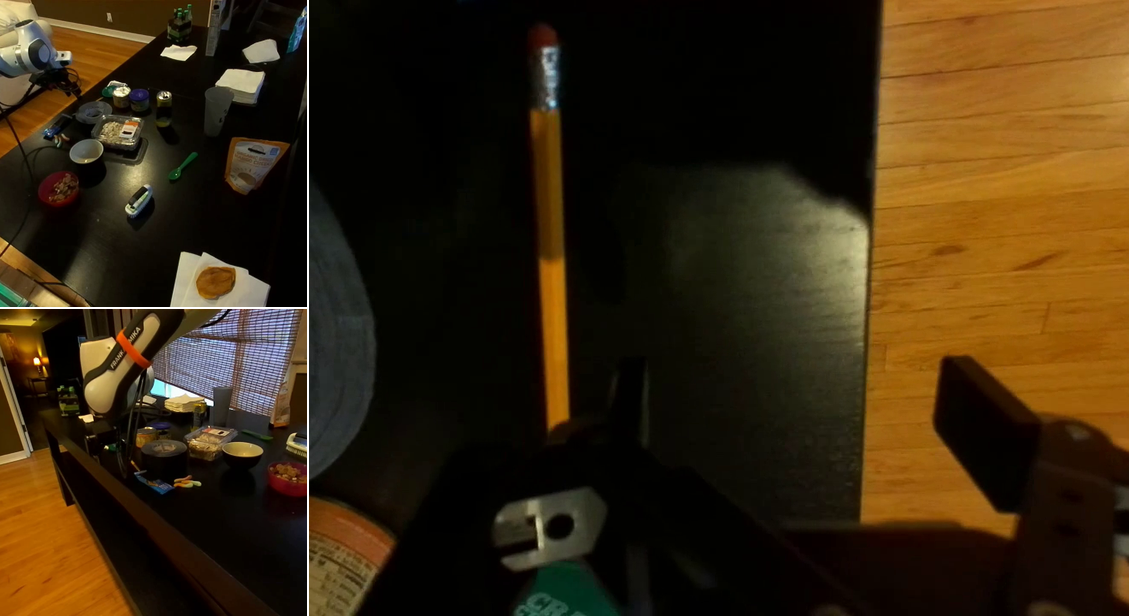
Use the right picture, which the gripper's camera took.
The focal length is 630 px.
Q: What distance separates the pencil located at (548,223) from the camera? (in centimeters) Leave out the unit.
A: 17.2
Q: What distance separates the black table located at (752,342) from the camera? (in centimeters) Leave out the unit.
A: 19.8
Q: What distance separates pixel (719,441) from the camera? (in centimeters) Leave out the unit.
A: 22.1
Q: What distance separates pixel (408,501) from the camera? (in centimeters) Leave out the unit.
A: 23.8
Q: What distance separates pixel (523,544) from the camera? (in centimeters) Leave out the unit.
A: 11.1
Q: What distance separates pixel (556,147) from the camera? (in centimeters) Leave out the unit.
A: 16.1
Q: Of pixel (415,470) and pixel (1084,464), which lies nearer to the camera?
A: pixel (1084,464)
